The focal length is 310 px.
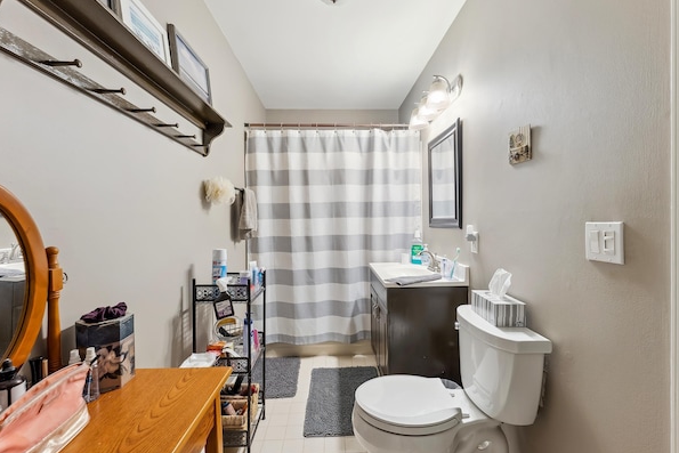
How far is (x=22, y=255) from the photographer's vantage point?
0.68 m

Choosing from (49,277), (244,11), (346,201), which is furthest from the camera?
(346,201)

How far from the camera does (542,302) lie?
1119 millimetres

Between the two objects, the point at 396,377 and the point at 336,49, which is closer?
the point at 396,377

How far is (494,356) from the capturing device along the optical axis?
1122 mm

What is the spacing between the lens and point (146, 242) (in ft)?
3.84

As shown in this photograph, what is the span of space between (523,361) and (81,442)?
1228 mm

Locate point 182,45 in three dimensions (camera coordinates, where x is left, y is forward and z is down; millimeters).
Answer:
(724, 1418, -836)

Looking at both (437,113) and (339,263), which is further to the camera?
(339,263)

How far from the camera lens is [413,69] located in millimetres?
2480

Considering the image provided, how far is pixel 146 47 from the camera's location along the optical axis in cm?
94

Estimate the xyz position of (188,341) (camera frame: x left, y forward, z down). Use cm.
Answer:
(73, 151, 56)

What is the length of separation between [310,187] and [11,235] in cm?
204

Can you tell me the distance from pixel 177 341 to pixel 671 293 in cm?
168

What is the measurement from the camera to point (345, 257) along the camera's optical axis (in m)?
2.65

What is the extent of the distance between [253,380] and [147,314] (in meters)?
1.22

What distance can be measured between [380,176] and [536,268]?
5.48ft

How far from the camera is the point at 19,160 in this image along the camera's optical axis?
70cm

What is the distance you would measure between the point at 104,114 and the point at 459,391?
1.70m

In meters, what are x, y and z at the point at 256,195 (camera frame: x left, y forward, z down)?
(0.69, 2.58, -0.26)

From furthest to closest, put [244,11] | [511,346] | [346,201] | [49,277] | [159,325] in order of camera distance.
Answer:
1. [346,201]
2. [244,11]
3. [159,325]
4. [511,346]
5. [49,277]

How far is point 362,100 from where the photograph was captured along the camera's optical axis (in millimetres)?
3102

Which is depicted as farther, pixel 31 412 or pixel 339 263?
pixel 339 263
